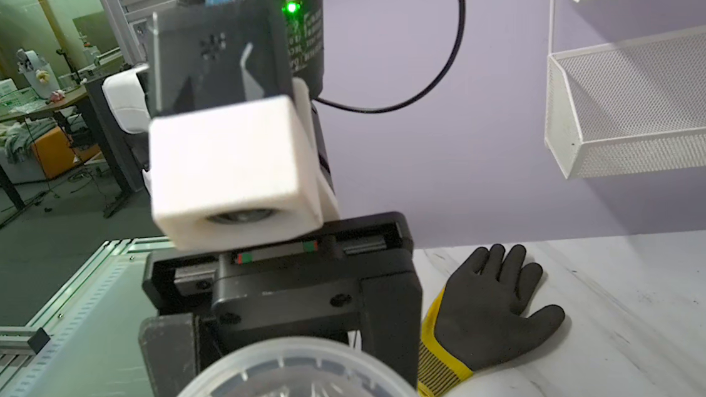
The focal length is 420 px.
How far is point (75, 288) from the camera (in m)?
0.80
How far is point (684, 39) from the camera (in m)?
0.45
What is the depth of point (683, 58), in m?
0.46
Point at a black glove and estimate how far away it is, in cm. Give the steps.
Position in the image: (487, 309)
Edges: (451, 274), (499, 364)
Span in pixels = √((499 − 451)² + (364 − 274)²) = 102 px
True span ≈ 12.1 cm
Distance from the camera = focal length × true span / span in pixels = 420 × 12.1 / 102 = 49.8 cm
